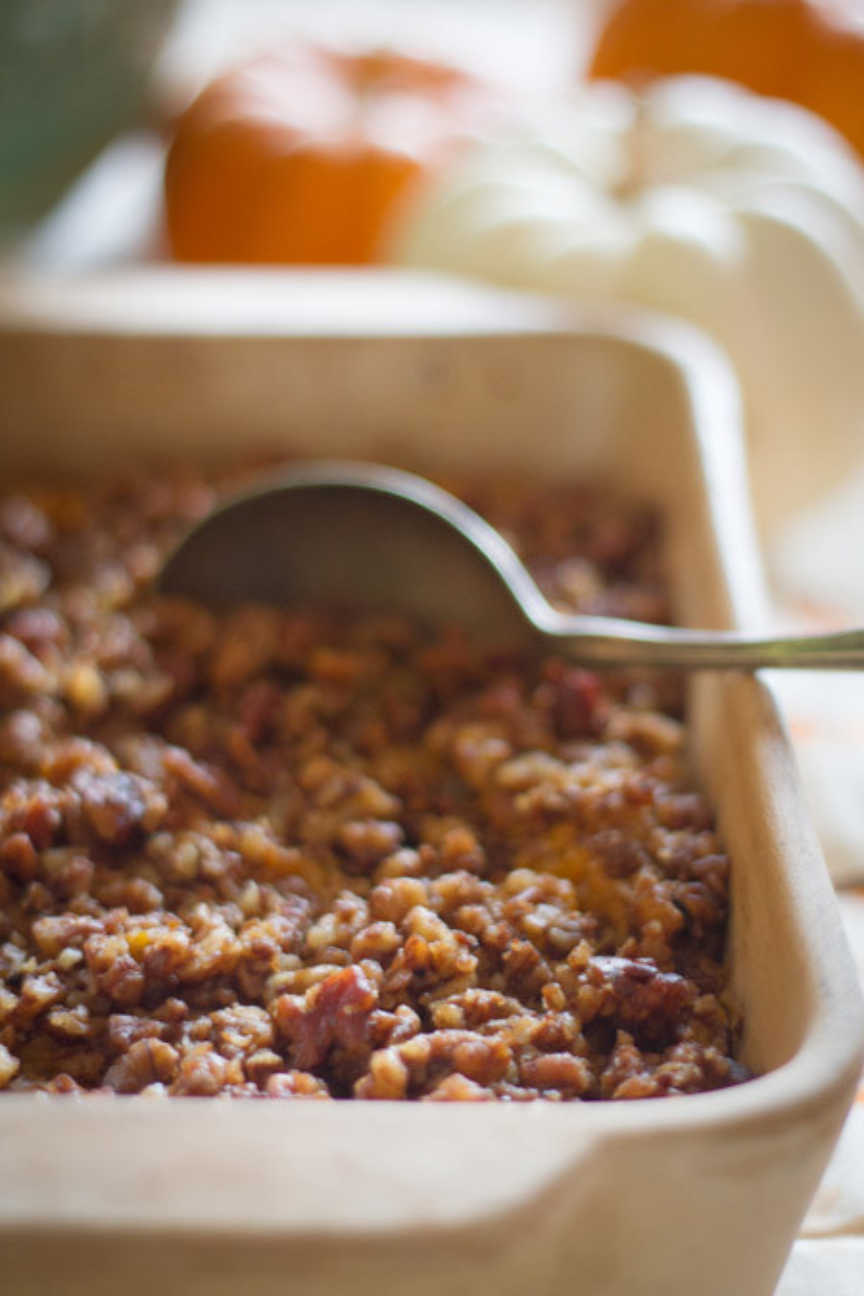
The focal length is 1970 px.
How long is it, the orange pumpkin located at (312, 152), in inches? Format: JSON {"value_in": 3.7}
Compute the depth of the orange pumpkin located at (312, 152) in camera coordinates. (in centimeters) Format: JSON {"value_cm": 53.7}
